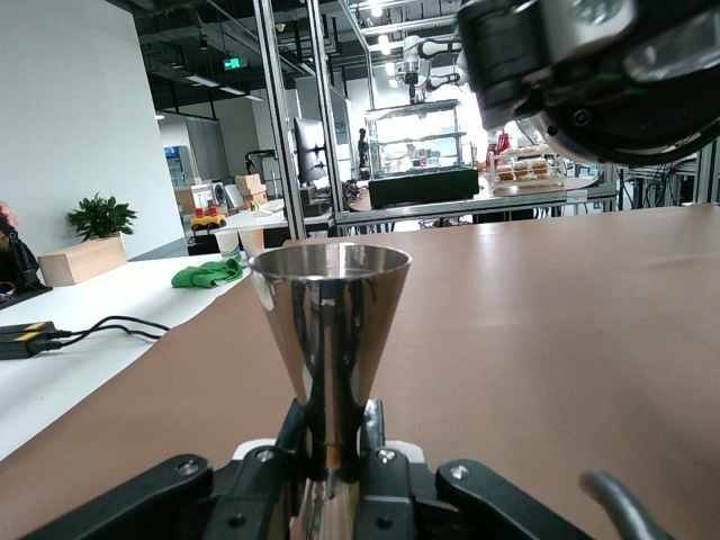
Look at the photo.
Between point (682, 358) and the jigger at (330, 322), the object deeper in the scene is point (682, 358).
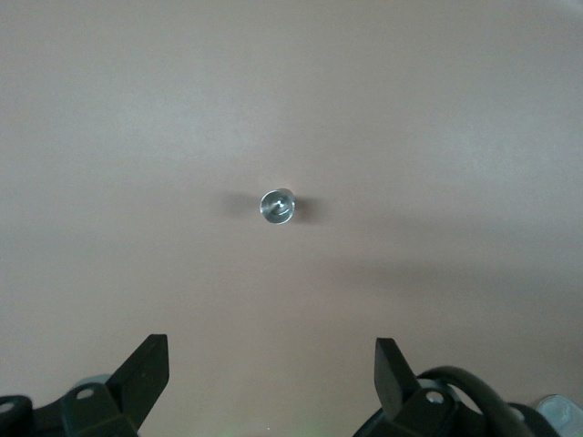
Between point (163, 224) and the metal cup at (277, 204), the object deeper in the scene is point (163, 224).
